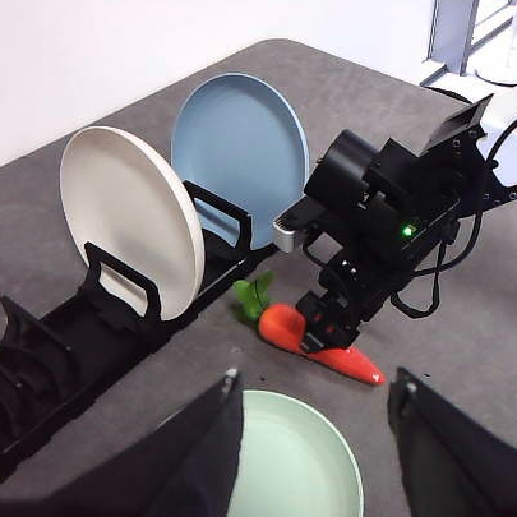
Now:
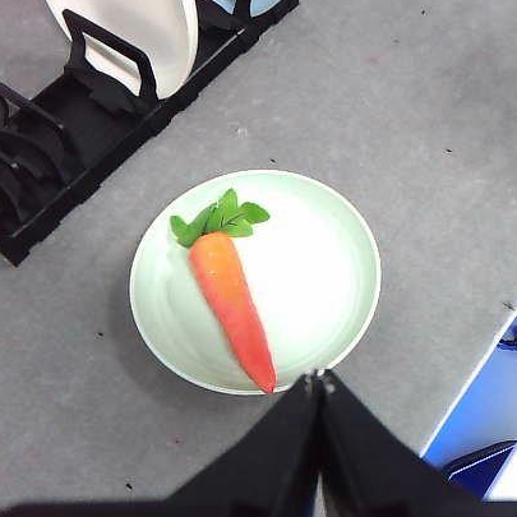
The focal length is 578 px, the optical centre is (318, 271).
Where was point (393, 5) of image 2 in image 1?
hidden
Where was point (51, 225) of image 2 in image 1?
[42, 441]
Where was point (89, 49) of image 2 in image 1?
[104, 274]
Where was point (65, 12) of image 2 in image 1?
[87, 244]
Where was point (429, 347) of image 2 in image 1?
out of view
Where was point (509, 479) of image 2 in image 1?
out of view
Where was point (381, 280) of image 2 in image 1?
[363, 507]
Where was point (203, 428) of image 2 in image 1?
out of view
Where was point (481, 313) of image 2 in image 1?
out of view
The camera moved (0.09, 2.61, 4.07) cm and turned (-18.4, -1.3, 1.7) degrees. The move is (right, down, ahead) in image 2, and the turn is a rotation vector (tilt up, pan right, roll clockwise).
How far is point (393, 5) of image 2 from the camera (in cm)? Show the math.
Same point in image 1: hidden, so can't triangulate
Depth: about 64.5 cm
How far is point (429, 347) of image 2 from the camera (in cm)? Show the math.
Same point in image 1: out of view, so can't triangulate
Depth: about 46.2 cm
